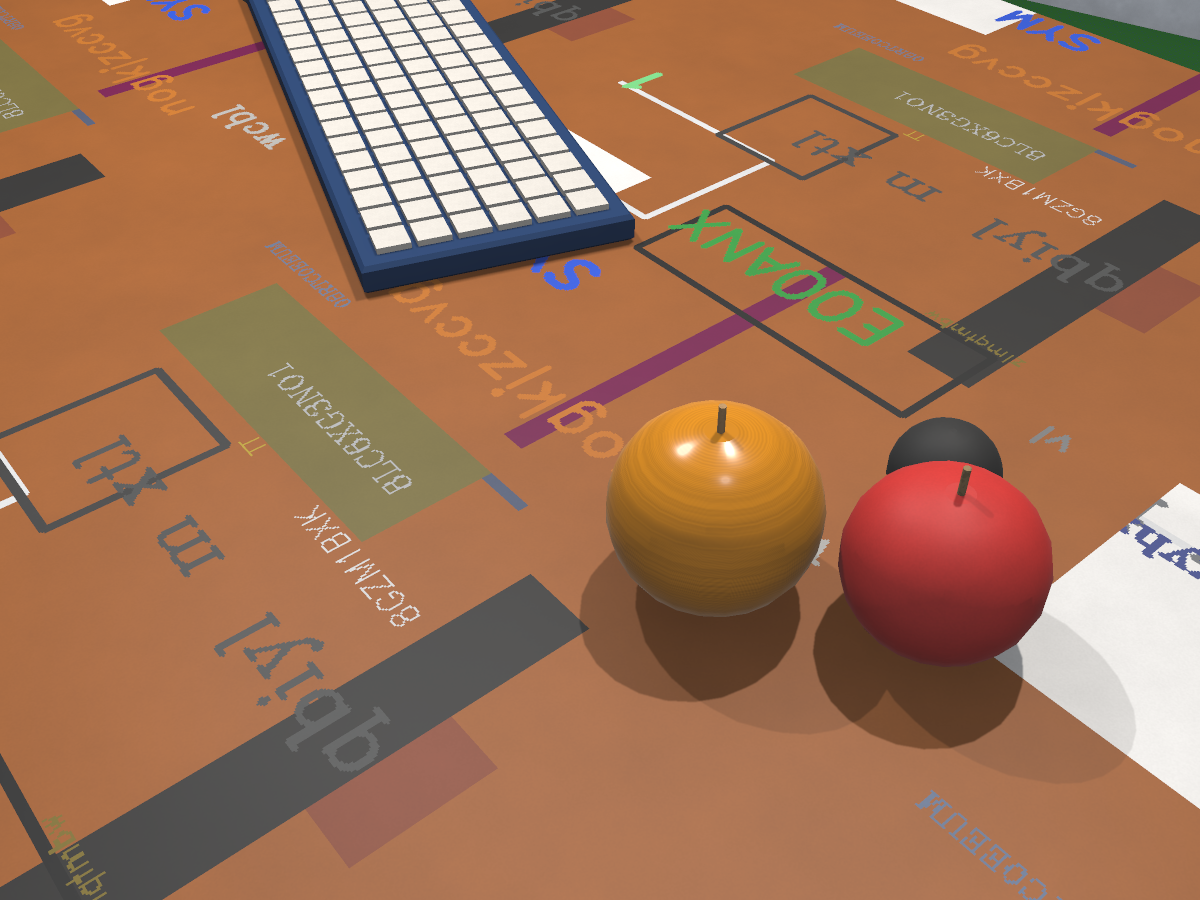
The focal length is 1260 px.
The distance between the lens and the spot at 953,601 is 36.6 centimetres.
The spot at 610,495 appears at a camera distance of 40.4 centimetres.
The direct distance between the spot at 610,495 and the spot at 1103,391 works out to 23.0 centimetres.
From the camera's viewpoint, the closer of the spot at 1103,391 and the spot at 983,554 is the spot at 983,554.
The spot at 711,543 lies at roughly 37.8 centimetres from the camera.
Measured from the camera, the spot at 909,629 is 37.6 centimetres away.
